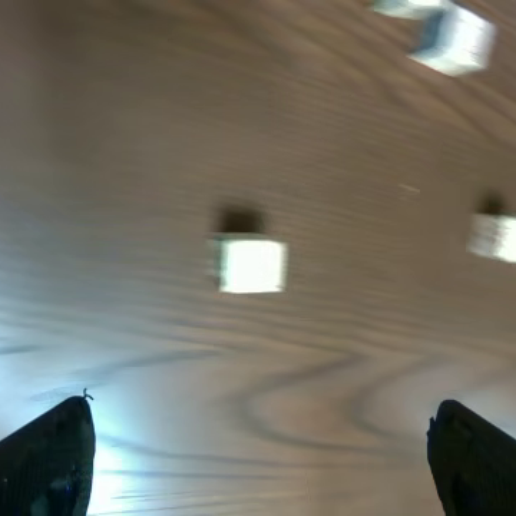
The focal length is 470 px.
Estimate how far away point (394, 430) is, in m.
0.376
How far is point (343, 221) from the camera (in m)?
0.319
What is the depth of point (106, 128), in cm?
24.5
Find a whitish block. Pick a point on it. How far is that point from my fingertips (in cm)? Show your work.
Where the fingertips would meet: at (258, 423), depth: about 9.5 cm
Whitish block: at (251, 257), depth: about 25.8 cm
Ahead = object depth - fingertip depth = 25.8 - 9.5 = 16.3 cm
Right of the fingertips: about -0.5 cm
Down from the fingertips: about -3.5 cm
Straight-line distance = sqrt(ahead^2 + right^2 + down^2) = sqrt(16.3^2 + (-0.5)^2 + (-3.5)^2) = 16.7 cm
